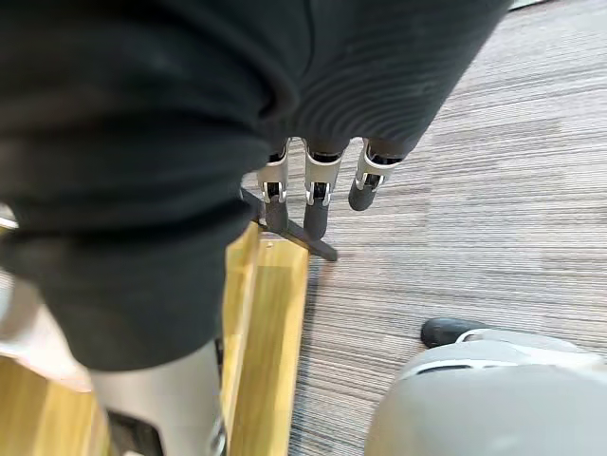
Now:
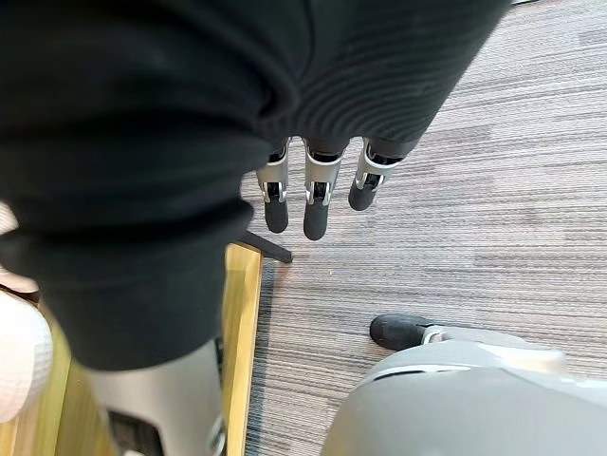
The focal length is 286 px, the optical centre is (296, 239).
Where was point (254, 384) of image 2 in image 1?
[298, 382]
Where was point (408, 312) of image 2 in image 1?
[464, 316]
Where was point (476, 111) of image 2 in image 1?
[543, 103]
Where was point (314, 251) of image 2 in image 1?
[361, 250]
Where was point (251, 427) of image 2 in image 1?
[293, 425]
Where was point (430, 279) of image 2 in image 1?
[490, 282]
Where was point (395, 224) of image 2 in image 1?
[450, 223]
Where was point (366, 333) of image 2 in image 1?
[416, 337]
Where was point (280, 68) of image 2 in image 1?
on the gripper
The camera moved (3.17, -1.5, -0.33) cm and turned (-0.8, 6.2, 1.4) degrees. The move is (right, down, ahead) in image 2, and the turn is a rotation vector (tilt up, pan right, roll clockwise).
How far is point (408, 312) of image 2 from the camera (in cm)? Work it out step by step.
Match in image 1: (464, 316)
Lens distortion: small
Without the rotation = (464, 316) rotated by (0.8, -6.2, -1.4) degrees = (426, 304)
Shift in x = 426 − 408 = 18 px
Pixels from centre = 426 − 296 = 130 px
Depth = (focal length × move right − pixels from centre × move ahead) / shift = (286 × 3.17 − 130 × (-0.33)) / 18 = (906.62 − (-42.9)) / 18 = 949.52 / 18 = 52.8 cm
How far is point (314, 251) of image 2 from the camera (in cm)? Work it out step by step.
Match in image 1: (361, 250)
Lens distortion: small
Without the rotation = (361, 250) rotated by (0.8, -6.2, -1.4) degrees = (329, 245)
Shift in x = 329 − 314 = 15 px
Pixels from centre = 329 − 296 = 33 px
Depth = (focal length × move right − pixels from centre × move ahead) / shift = (286 × 3.17 − 33 × (-0.33)) / 15 = (906.62 − (-10.89)) / 15 = 917.51 / 15 = 61.2 cm
